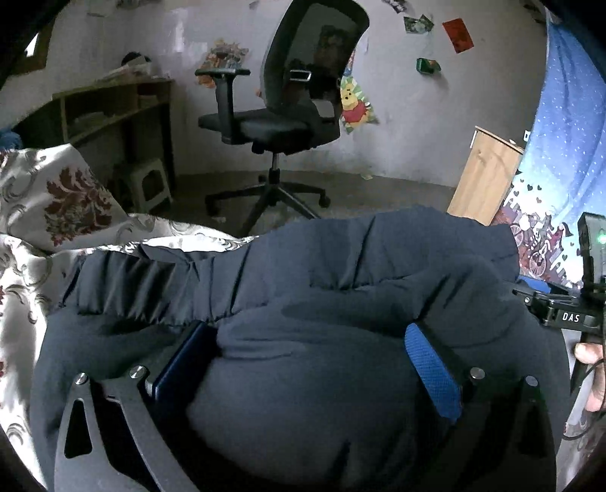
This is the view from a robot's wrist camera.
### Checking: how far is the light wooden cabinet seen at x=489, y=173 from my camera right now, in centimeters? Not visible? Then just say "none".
91.6 cm

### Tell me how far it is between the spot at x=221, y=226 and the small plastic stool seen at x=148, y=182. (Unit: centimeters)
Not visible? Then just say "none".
49.0 cm

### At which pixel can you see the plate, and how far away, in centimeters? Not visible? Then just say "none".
none

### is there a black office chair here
yes

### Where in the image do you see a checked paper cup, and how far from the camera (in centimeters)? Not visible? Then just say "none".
none

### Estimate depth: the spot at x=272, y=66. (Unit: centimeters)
49.4 cm

